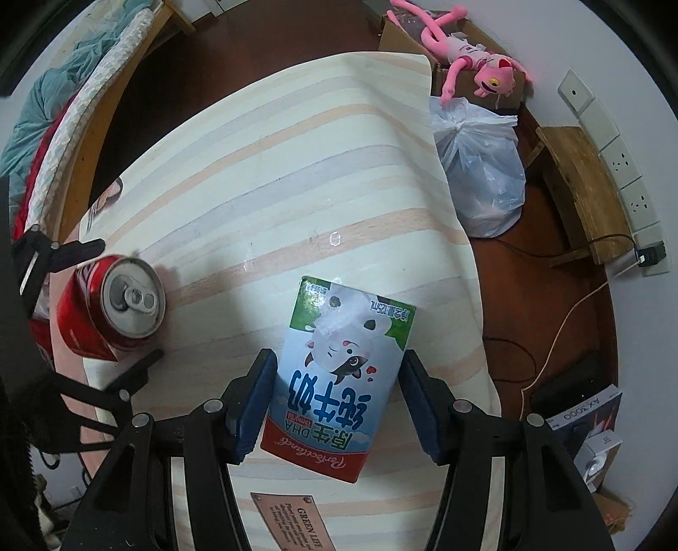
Taking 24cm as the threshold, is the surface at column 231, row 184 beyond it from the camera? (yes/no) no
So which is further, the surface at column 440, row 146 or the surface at column 307, row 273? It would be the surface at column 440, row 146.
Can you tell how far the surface at column 287, row 472 is from the camera, in cm? About 13.2cm.
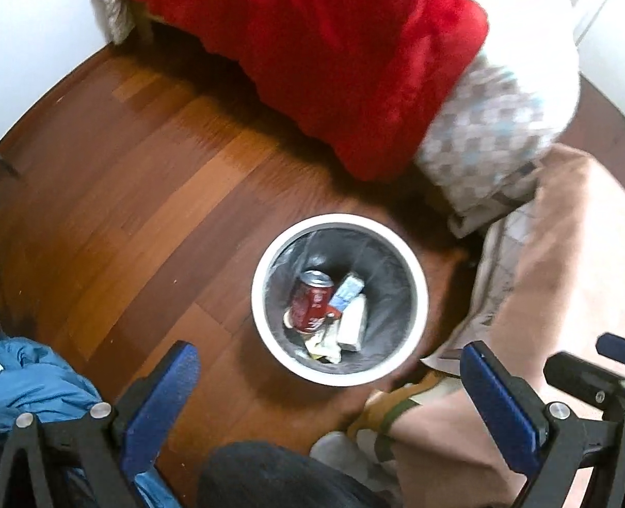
Taking 100cm as the threshold, is the surface at column 279, row 310 beyond it from the camera? (yes/no) no
So which is further, the surface at column 554, row 137 or the surface at column 455, row 426? It would be the surface at column 554, row 137.
Can you tell how far the surface at column 459, row 327 is from the camera, in cm? About 54.0cm.
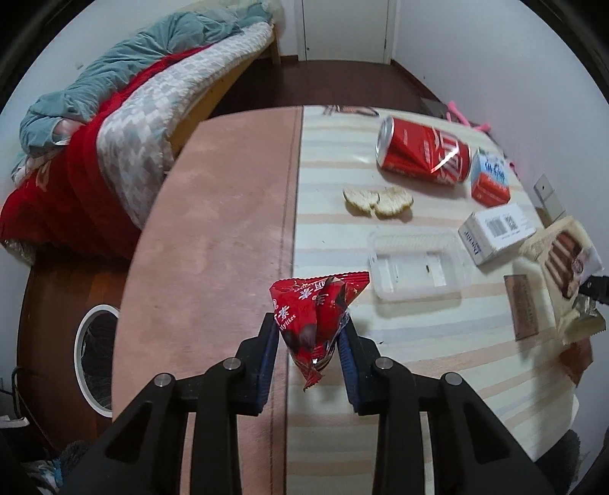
Taking 40cm as the threshold, is the surface at column 500, row 314 beyond it from the camera? (yes/no) no
So which is further, the surface at column 233, row 164 or the surface at column 462, row 316? It would be the surface at column 233, row 164.
Can you tell how far the surface at column 309, row 420 is from the camera, in cm? About 14.7cm.
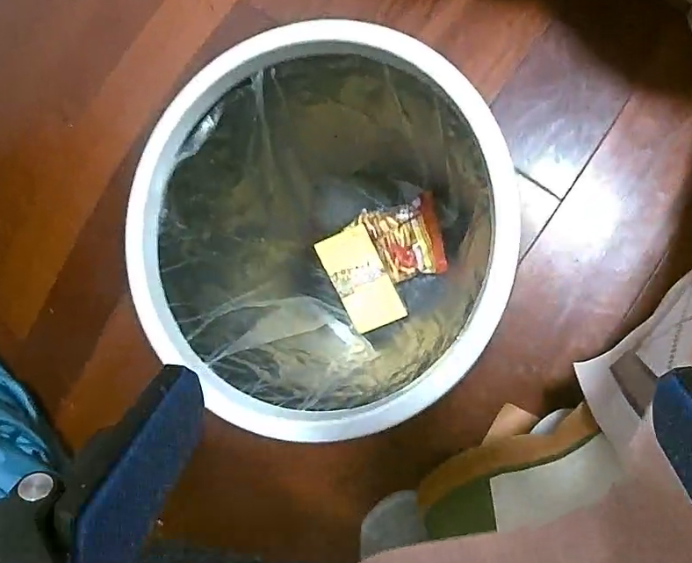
Taking 50cm as the threshold, is the surface at column 131, row 133 beyond it from the camera? (yes/no) yes
So which is further, the surface at column 618, row 105 or the surface at column 146, row 306? It would be the surface at column 618, row 105.
Can you tell how far the surface at column 681, row 111 is from the camera, in cm? About 48.2cm.
